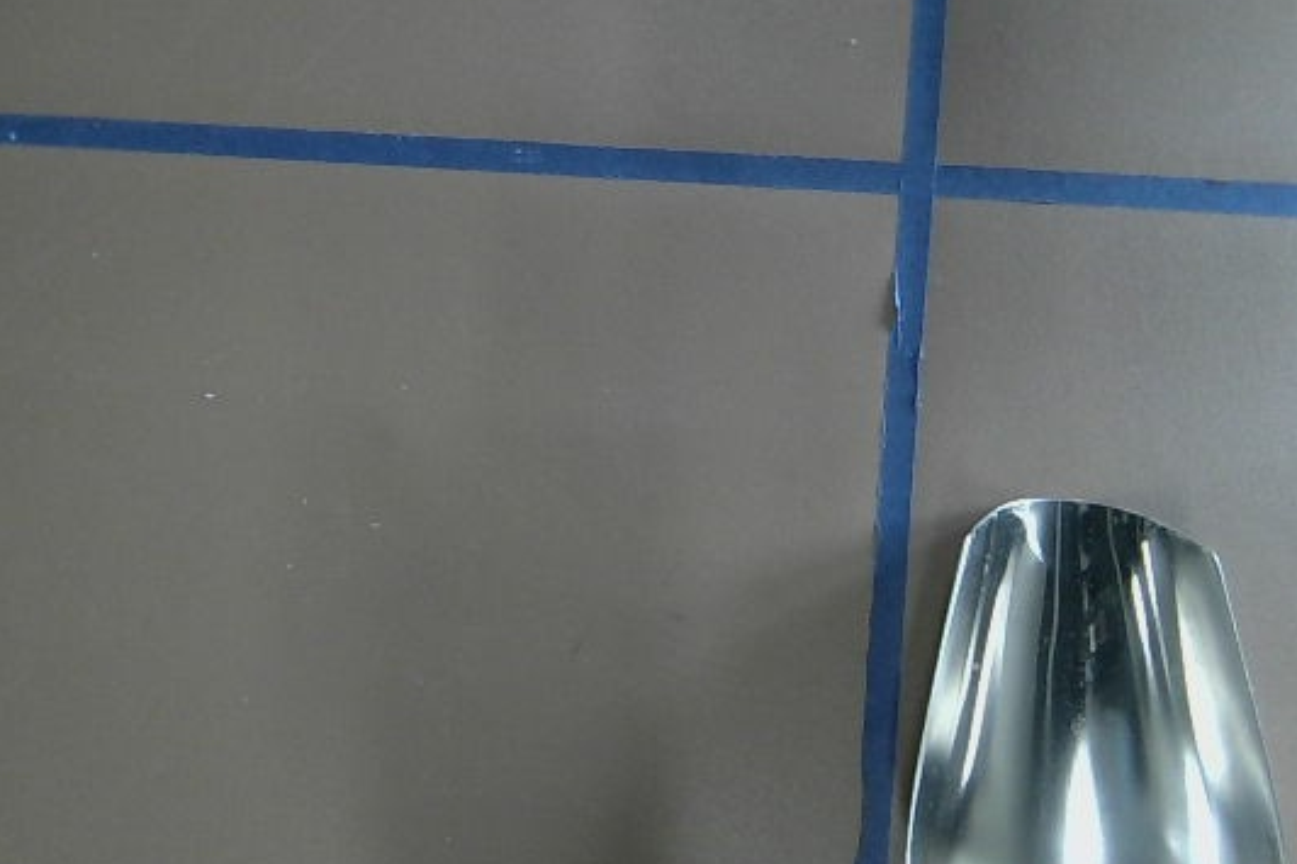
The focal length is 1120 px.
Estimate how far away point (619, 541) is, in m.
0.344
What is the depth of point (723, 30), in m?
0.349
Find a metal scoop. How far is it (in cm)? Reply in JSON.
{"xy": [1098, 855], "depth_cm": 31.2}
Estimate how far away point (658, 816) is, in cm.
34.0
